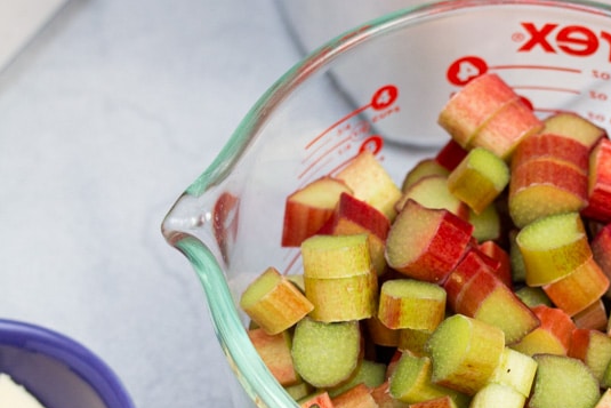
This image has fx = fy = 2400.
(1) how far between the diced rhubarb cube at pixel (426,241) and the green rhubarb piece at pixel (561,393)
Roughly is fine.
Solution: Going straight from the diced rhubarb cube at pixel (426,241) to the green rhubarb piece at pixel (561,393) covers 5 centimetres.
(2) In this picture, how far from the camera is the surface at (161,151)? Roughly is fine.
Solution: The distance between the lens and the surface at (161,151) is 74 centimetres.
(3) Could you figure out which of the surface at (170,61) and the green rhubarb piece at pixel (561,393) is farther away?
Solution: Comparing the surface at (170,61) with the green rhubarb piece at pixel (561,393), the object at greater depth is the surface at (170,61).
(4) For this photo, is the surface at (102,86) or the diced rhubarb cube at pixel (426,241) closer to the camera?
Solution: Of the surface at (102,86) and the diced rhubarb cube at pixel (426,241), the shallower in depth is the diced rhubarb cube at pixel (426,241).
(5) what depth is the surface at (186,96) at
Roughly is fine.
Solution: The distance from the camera to the surface at (186,96) comes out to 75 centimetres.
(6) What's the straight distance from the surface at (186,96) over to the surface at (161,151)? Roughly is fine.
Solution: The segment joining the surface at (186,96) and the surface at (161,151) has a length of 2 centimetres.
